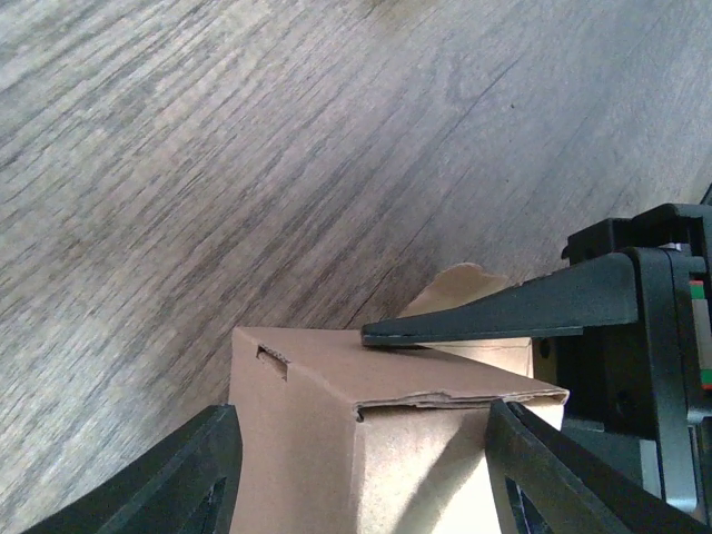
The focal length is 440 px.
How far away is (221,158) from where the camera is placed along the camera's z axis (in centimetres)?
16.0

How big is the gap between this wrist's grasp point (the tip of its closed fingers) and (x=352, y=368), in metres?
0.018

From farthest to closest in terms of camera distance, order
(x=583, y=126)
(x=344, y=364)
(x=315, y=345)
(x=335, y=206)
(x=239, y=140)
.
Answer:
(x=583, y=126)
(x=335, y=206)
(x=239, y=140)
(x=315, y=345)
(x=344, y=364)

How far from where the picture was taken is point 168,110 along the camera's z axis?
0.150 meters

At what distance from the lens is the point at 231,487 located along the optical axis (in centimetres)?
9.0

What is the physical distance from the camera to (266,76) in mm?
166

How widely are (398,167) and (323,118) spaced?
0.135 feet

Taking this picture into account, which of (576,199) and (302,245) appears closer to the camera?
(302,245)

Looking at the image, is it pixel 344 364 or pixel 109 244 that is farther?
pixel 109 244

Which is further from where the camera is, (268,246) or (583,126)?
(583,126)

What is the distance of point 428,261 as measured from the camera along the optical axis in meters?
0.209

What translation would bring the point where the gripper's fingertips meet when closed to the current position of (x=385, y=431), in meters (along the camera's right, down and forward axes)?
(0.004, -0.003, -0.010)

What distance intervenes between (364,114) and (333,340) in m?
0.100

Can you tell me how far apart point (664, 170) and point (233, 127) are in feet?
0.987

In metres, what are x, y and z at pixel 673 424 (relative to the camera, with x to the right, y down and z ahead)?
(0.082, 0.040, 0.113)

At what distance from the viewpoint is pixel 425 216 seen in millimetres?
207

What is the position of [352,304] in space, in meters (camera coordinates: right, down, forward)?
(-0.004, 0.015, 0.190)

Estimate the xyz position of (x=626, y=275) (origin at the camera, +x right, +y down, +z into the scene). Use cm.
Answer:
(7.4, 0.1, 12.0)

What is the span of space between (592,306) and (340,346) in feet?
0.245

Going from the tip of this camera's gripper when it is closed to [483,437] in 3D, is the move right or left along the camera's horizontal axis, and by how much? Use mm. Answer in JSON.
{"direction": "right", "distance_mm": 27}

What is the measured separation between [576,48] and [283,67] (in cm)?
18.4

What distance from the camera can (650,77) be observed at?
290 mm

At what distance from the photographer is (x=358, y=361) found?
0.392 feet

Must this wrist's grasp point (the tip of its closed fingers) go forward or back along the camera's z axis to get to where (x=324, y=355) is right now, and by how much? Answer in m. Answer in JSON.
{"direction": "forward", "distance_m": 0.029}

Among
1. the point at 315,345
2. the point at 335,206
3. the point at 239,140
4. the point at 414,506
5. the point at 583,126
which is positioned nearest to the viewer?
the point at 414,506

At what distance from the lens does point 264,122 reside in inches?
6.56

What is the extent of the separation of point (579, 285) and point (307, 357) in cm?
7.8
